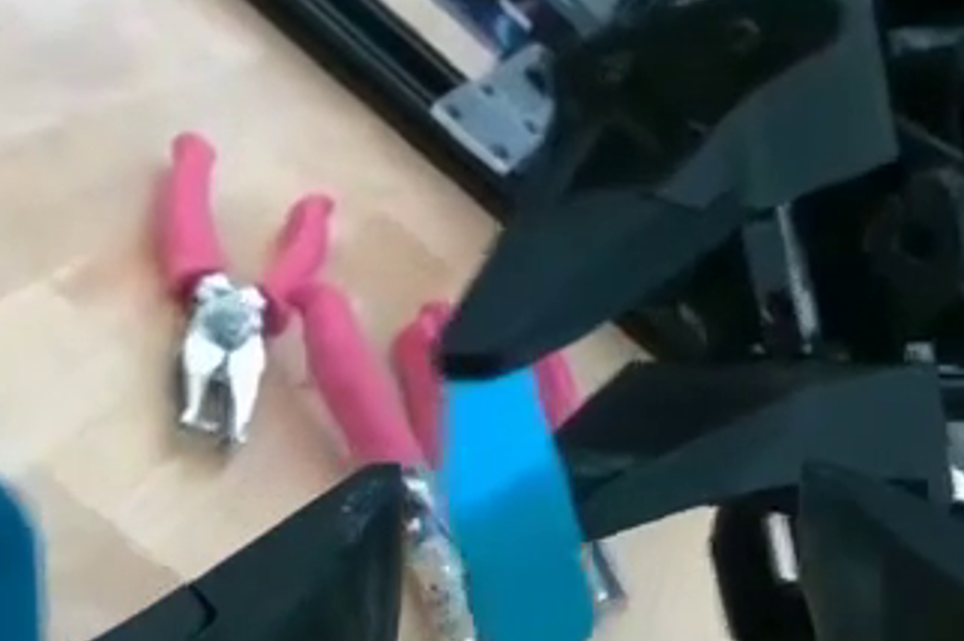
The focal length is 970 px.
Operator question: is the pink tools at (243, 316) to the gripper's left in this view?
yes
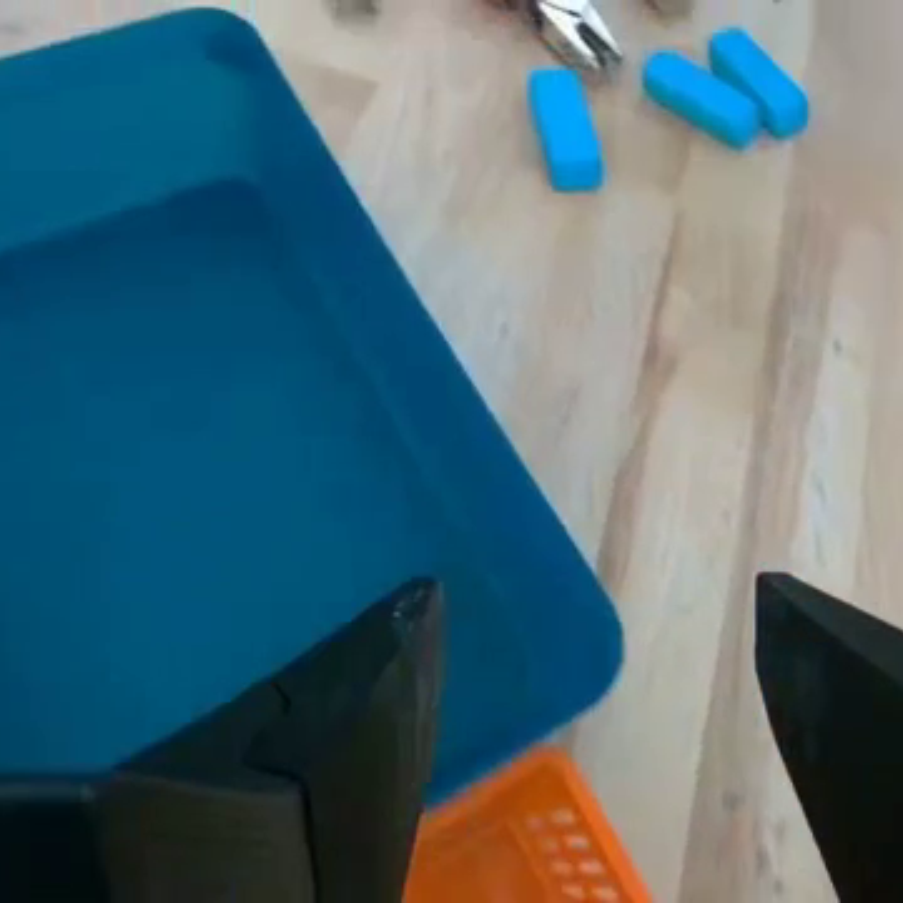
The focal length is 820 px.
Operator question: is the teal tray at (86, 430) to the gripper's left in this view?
yes
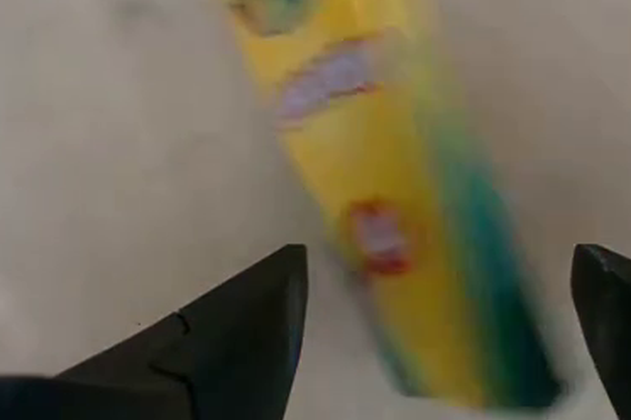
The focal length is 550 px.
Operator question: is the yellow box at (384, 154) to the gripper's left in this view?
yes
